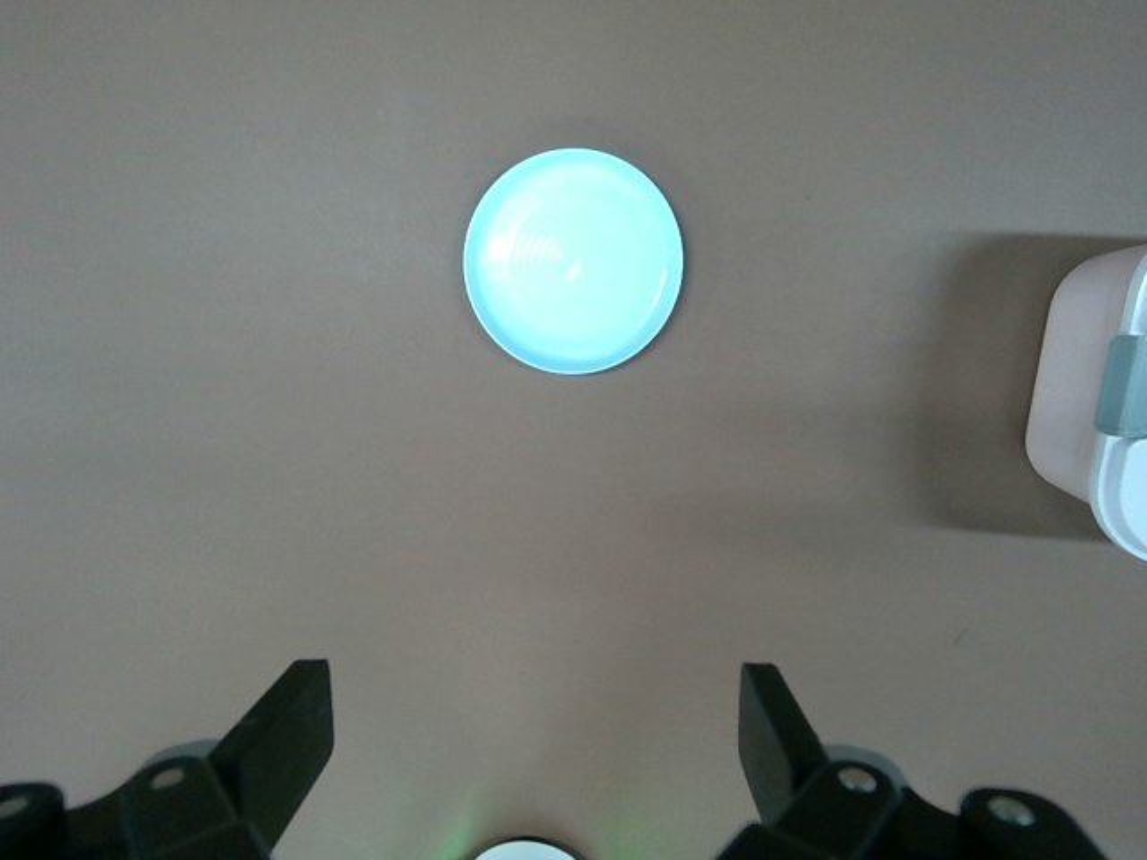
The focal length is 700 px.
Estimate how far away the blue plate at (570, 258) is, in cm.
57.8
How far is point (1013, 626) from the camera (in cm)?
63.3
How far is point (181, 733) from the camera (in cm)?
71.6
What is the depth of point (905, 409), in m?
0.605
